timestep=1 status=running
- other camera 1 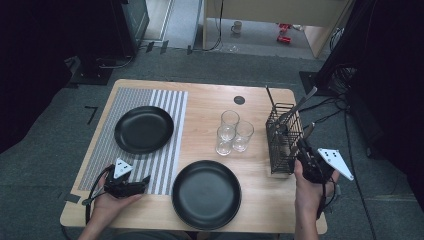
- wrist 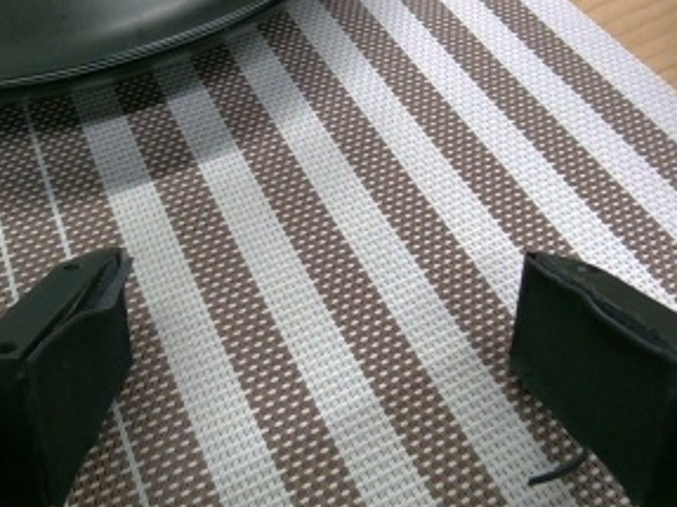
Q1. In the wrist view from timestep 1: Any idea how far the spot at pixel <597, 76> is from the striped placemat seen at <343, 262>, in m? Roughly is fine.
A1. The direct distance between the spot at pixel <597, 76> and the striped placemat seen at <343, 262> works out to 0.10 m.

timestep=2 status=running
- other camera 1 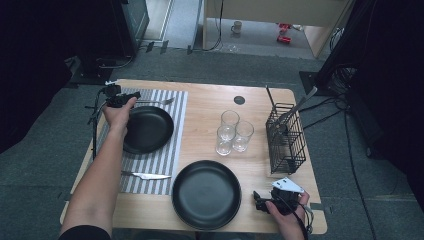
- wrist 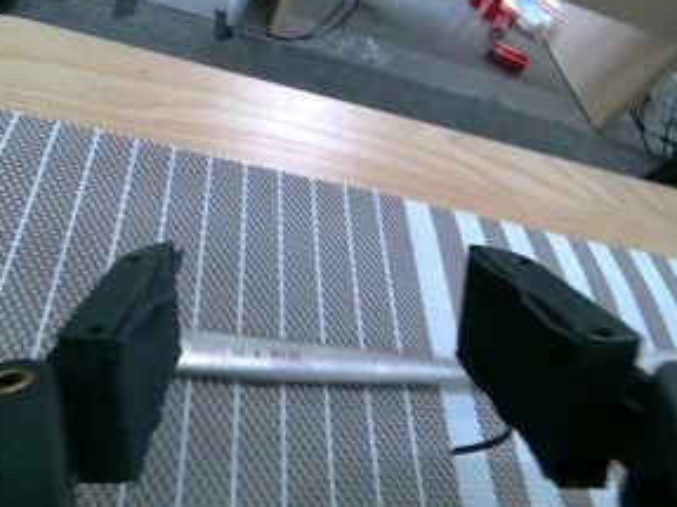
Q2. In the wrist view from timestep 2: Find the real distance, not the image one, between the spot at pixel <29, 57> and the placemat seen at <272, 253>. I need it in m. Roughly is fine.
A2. The estimated distance from the placemat seen at <272, 253> to the spot at pixel <29, 57> is 0.11 m.

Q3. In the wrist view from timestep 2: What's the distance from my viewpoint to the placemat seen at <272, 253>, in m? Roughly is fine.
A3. From the lens, the placemat seen at <272, 253> is about 0.16 m away.

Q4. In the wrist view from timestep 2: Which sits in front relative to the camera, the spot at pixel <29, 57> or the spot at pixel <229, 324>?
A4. The nearer to the camera, of the spot at pixel <29, 57> and the spot at pixel <229, 324>, is the spot at pixel <229, 324>.

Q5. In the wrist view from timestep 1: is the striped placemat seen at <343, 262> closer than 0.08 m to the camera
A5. nope

